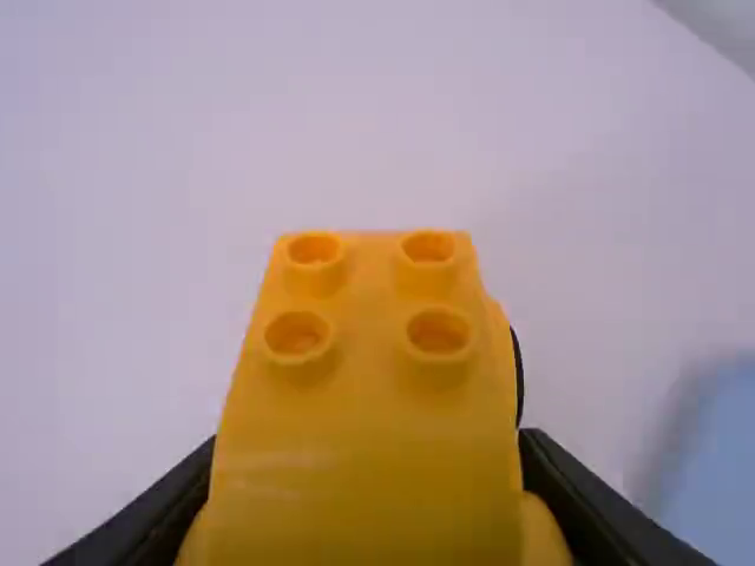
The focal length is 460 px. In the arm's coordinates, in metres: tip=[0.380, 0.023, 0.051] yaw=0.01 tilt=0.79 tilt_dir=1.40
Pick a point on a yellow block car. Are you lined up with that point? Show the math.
Yellow block car: pixel (367, 402)
Spot straight below the gripper: (382, 458)
Error right in the image: about -0.009 m
Error up in the image: about 0.008 m
Image right, in the arm's axes = (cos(yaw), sin(yaw)) = (cos(0.01), sin(0.01)) = (1.000, 0.010)
Image up, in the arm's axes = (-sin(yaw), cos(yaw)) = (-0.010, 1.000)
Move = error right * image right + error up * image up = -0.009 * (1.000, 0.010) + 0.008 * (-0.010, 1.000) = (-0.009, 0.008) m
Goal = tip + move = (0.380, 0.023) + (-0.009, 0.008) = (0.371, 0.031) m
Length of the move = sqrt((-0.009)^2 + 0.008^2) = 0.012 m
Lined up (within 0.02 m)? 0.012 < 0.02, so yes
